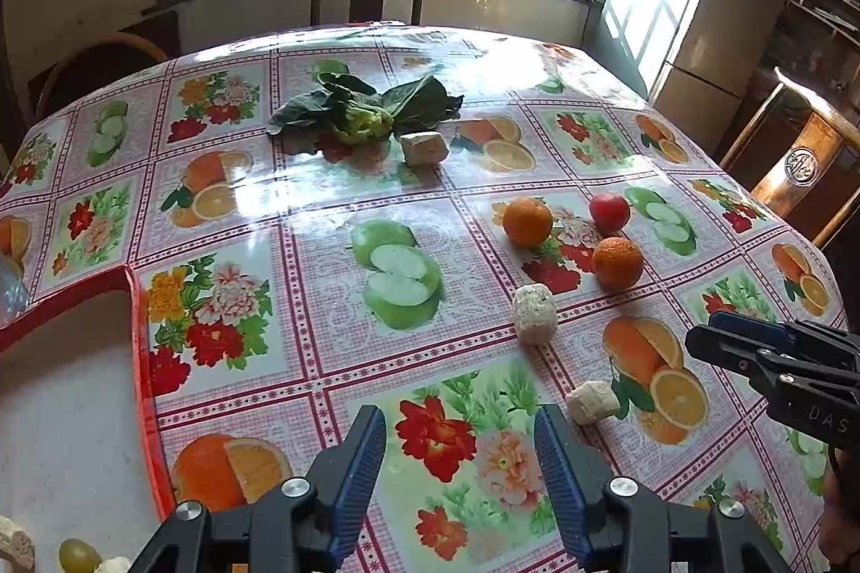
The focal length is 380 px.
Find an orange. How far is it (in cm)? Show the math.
Pixel: (527, 221)
Endpoints: (513, 200), (541, 242)
Apparent size = √((541 − 513)² + (242 − 200)²) = 50 px
Actual size ≈ 3.4 cm
Distance = focal length × actual size ÷ apparent size = 380 × 3.4 ÷ 50 = 25.8 cm
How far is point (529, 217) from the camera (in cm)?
23.8
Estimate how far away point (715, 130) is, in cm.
128.8
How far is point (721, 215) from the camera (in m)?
0.31
